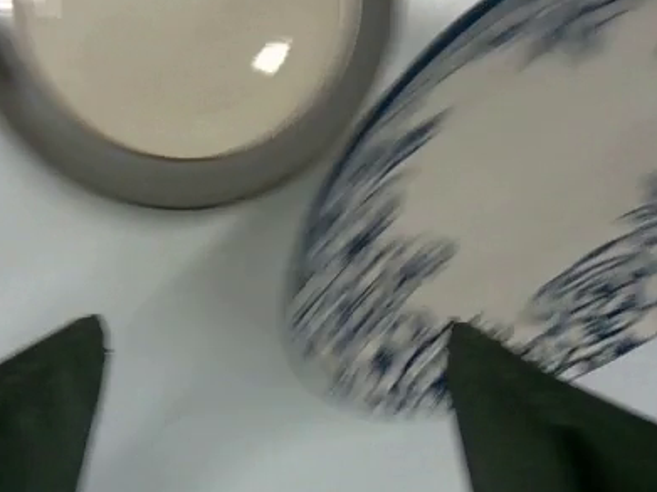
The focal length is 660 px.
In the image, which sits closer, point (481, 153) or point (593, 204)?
point (481, 153)

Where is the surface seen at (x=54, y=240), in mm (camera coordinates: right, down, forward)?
(-154, -3, 363)

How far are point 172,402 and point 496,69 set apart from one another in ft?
0.91

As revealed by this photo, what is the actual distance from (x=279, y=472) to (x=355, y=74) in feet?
0.76

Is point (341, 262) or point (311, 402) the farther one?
point (311, 402)

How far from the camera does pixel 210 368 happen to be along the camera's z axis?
1.242 ft

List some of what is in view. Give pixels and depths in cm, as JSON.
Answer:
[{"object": "floral plate", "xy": [602, 220], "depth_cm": 23.8}, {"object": "dark-rimmed plate", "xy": [173, 19], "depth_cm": 35.5}]

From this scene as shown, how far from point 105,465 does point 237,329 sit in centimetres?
11.2

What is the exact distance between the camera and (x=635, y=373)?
40.4 centimetres

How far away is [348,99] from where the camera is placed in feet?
1.15

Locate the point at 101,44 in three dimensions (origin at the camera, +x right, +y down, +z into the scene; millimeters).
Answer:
(-123, -109, 351)

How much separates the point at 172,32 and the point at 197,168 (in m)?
0.08

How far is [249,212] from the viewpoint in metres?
0.37

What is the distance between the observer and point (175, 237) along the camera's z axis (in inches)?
14.54

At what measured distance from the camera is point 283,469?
15.30 inches

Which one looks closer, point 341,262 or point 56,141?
point 341,262

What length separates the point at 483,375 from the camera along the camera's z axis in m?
0.12

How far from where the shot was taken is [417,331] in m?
0.26
